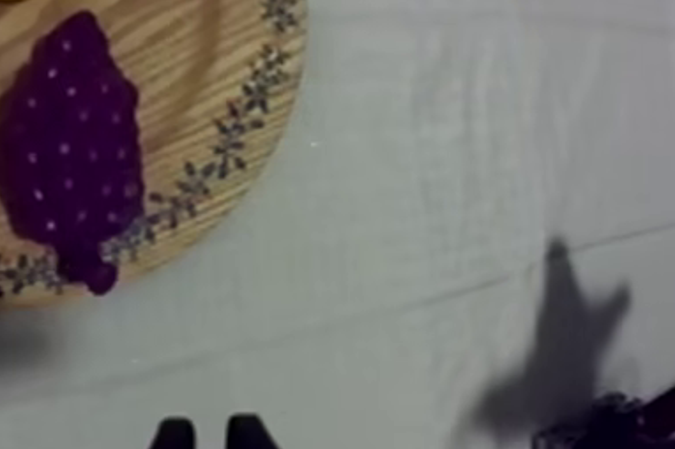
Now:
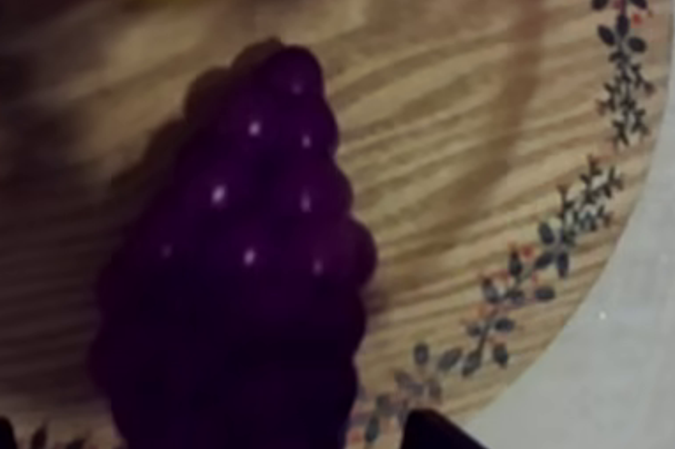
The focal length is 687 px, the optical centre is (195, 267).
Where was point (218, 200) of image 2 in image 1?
[52, 76]
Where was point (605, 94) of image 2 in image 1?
[264, 9]
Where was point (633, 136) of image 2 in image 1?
[289, 28]
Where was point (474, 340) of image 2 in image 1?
[220, 156]
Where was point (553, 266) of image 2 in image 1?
[258, 107]
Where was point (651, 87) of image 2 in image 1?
[294, 0]
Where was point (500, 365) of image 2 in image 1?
[242, 169]
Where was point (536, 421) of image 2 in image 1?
[299, 232]
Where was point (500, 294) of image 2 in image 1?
[229, 128]
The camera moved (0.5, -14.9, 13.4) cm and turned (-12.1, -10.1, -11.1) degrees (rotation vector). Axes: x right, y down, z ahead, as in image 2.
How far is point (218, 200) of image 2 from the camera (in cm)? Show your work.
Same point in image 1: (52, 76)
Lens distortion: too large to triangulate
Depth ≈ 15.7 cm
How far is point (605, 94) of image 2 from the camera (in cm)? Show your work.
Same point in image 1: (264, 9)
Lens distortion: too large to triangulate
Depth ≈ 18.4 cm
